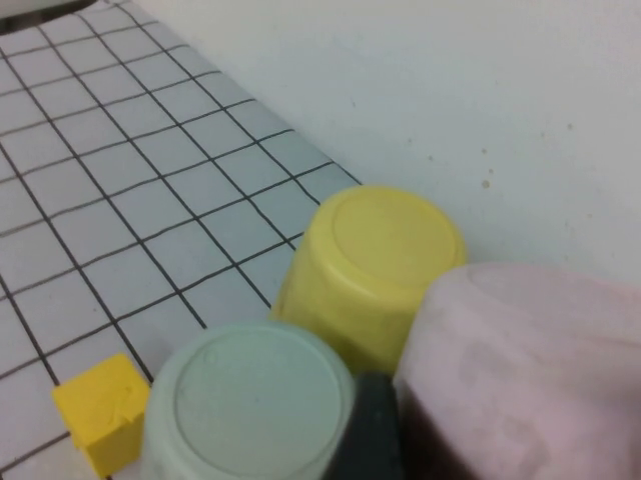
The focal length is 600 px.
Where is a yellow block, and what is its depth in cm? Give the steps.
Pixel: (101, 404)
Endpoints: (87, 371), (135, 458)
Size in the image = sqrt((135 - 87)^2 + (458 - 371)^2) = 99 px
Physical size ≈ 5.0 cm
Distance = focal length * physical size / size in the image = 600 * 5.0 / 99 = 30.3 cm
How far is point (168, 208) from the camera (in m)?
0.43
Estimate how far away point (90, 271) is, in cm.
38.2
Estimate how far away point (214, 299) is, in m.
0.38
